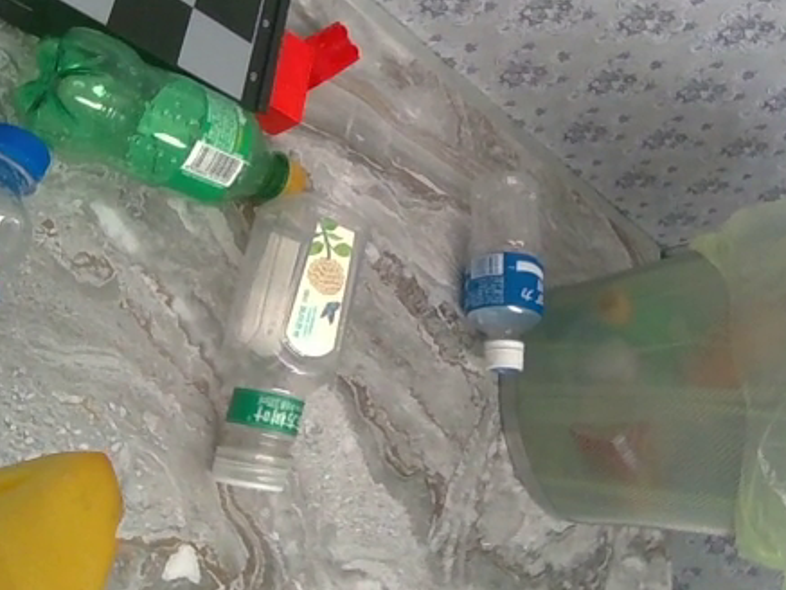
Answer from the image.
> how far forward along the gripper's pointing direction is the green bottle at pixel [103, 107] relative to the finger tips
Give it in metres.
about 0.246 metres
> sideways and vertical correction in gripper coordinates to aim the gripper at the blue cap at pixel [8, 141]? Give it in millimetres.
left: 202 millimetres, then down: 28 millimetres
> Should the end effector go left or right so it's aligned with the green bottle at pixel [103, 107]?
left
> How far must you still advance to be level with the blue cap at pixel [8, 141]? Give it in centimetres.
about 22.2 centimetres
